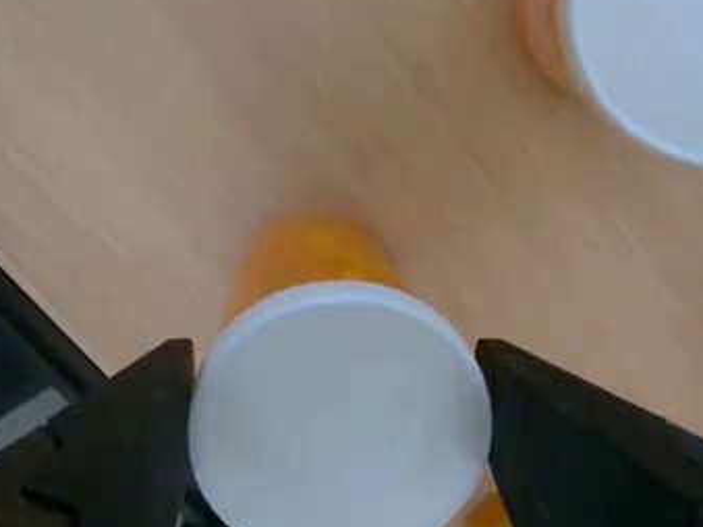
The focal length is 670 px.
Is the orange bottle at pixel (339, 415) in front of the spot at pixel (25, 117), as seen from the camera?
Yes.
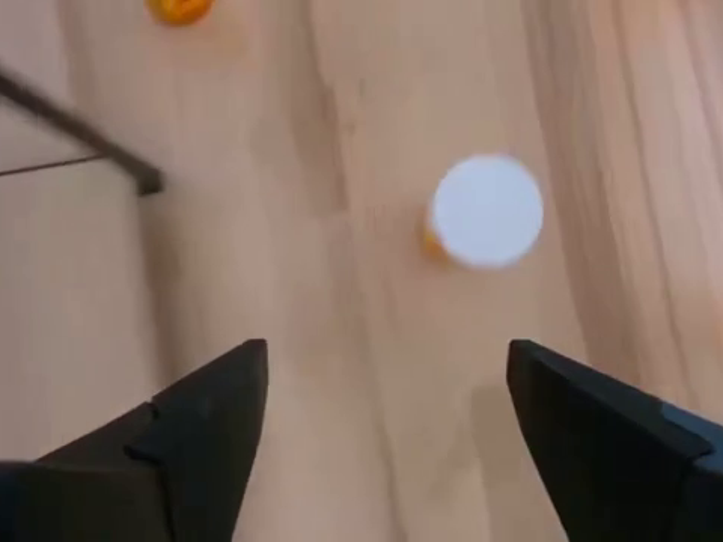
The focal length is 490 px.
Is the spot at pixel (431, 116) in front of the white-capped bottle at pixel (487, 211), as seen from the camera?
No.
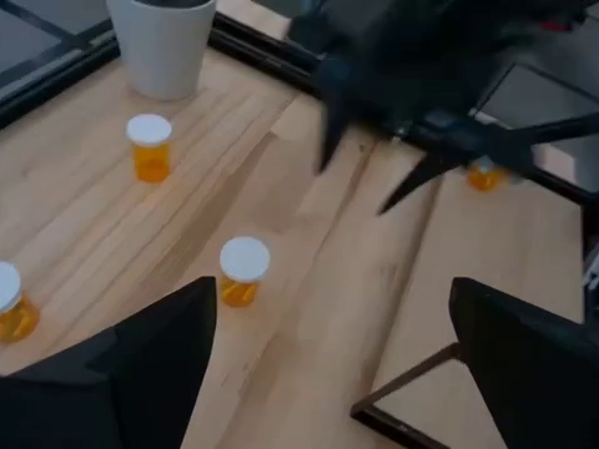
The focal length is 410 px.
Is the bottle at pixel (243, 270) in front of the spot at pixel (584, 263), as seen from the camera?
Yes.
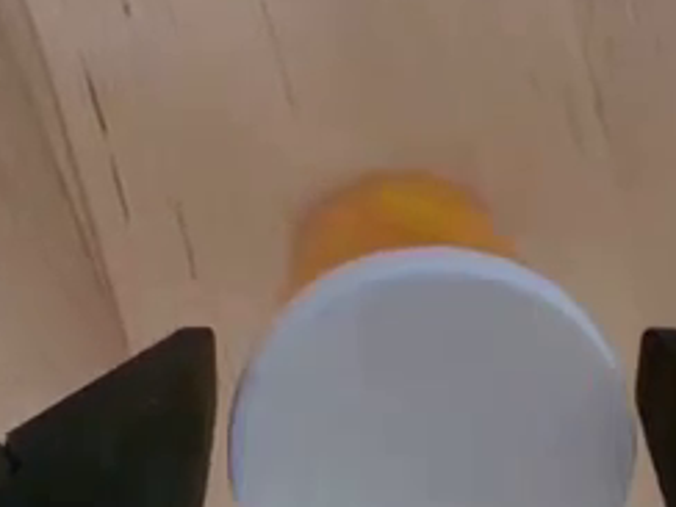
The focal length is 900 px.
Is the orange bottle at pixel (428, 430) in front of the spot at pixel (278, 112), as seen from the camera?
Yes.
